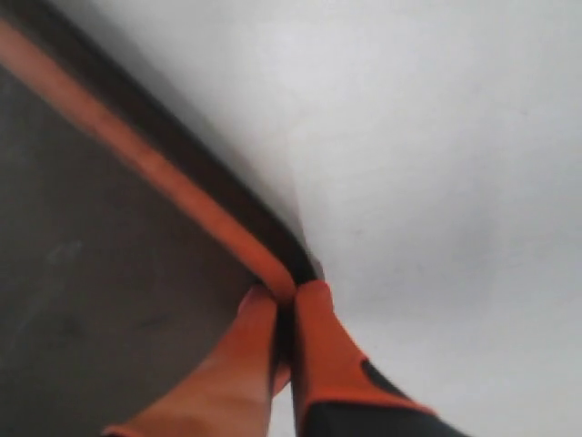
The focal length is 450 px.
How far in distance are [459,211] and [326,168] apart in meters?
0.04

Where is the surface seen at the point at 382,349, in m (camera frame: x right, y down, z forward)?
(0.028, 0.045, 0.135)

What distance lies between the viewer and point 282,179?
10.5 cm

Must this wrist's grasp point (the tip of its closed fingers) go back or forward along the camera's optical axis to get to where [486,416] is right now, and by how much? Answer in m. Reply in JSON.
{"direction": "forward", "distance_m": 0.037}

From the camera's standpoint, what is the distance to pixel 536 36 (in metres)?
0.10

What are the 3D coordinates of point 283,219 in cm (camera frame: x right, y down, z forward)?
(-0.2, 0.5, 11.0)

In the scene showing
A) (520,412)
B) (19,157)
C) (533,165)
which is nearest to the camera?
(19,157)

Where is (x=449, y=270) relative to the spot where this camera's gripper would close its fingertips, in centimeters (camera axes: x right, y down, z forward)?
(4.5, -1.2, 0.5)

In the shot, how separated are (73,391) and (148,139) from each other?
8.2 centimetres

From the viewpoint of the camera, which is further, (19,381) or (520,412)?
(520,412)

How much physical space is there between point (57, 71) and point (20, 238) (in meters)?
0.04

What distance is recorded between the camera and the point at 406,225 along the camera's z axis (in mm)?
116

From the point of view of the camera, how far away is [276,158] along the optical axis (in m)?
0.10

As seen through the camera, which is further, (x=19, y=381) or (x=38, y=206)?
(x=19, y=381)

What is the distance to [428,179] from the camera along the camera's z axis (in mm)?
111

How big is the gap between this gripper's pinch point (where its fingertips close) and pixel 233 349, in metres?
0.04

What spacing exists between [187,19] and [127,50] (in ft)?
0.04

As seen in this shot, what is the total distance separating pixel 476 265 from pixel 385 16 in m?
0.07

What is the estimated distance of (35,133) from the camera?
0.09 m

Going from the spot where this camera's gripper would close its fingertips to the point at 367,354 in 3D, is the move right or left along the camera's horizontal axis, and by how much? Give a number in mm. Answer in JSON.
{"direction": "right", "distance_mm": 24}

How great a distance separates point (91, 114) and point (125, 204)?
2.4cm

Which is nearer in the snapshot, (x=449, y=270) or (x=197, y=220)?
(x=197, y=220)

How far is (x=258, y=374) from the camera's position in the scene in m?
0.07

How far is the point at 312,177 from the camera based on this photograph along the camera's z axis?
0.11m

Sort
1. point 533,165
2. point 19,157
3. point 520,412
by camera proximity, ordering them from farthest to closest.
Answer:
point 520,412 > point 533,165 > point 19,157

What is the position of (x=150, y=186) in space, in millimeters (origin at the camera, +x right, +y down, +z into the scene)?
(-30, -3, 98)

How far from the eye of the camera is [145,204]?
100mm
